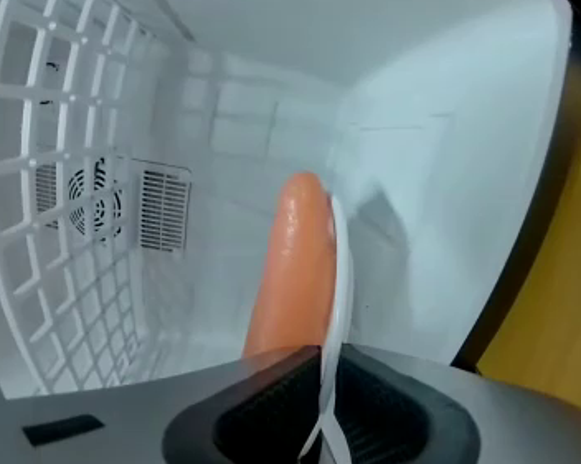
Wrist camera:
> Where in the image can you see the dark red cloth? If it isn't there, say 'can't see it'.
can't see it
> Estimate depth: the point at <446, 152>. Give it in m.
0.087 m.
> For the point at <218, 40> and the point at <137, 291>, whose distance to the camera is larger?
The point at <137, 291>.
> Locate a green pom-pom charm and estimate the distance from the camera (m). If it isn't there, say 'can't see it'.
can't see it
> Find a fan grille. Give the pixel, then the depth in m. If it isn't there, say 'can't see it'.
<160, 208>, 0.263 m
